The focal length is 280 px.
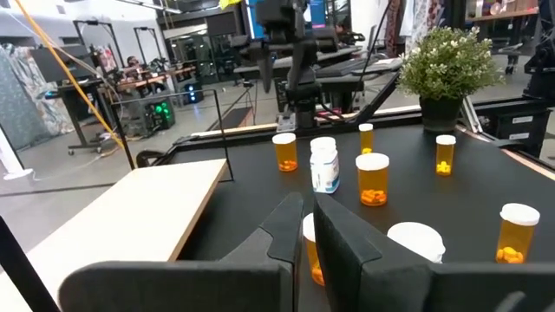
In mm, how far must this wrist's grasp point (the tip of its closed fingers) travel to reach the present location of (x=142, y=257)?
265

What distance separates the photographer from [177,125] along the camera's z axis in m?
4.586

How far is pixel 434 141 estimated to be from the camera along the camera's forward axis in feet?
1.946

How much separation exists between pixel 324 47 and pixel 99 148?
15.045ft

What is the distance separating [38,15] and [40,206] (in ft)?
10.182

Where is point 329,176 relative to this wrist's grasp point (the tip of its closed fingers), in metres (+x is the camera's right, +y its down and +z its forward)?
(0.068, 0.008, 0.336)

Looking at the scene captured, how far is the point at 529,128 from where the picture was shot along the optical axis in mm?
697

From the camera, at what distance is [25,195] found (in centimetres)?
303.3

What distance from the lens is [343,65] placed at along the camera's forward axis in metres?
1.420

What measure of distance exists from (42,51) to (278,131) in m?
4.484

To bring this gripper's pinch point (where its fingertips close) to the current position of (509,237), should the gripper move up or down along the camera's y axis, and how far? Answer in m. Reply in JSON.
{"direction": "down", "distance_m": 0.056}

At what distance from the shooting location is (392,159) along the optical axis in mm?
544

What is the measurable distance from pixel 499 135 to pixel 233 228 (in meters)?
0.710

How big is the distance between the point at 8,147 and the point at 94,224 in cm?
462.0

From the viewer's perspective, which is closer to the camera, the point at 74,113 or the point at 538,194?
the point at 538,194

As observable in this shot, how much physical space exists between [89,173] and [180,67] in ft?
7.583

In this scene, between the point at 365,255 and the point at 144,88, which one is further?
the point at 144,88

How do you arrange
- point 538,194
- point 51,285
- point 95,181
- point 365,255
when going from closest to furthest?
1. point 365,255
2. point 51,285
3. point 538,194
4. point 95,181

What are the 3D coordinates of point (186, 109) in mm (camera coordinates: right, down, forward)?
(-1796, -952, 5412)

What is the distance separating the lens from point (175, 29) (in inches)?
181.85

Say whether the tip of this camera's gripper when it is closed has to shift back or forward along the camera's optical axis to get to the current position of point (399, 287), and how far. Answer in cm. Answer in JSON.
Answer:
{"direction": "back", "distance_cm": 6.8}

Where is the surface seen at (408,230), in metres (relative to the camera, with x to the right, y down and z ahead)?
(0.104, 0.057, 0.226)

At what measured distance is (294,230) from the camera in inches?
2.89

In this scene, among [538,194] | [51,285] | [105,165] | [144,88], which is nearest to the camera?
[51,285]

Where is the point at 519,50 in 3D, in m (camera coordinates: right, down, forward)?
(3.631, -1.646, 4.225)

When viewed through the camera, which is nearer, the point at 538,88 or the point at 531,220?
the point at 531,220

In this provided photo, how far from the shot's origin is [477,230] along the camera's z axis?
330mm
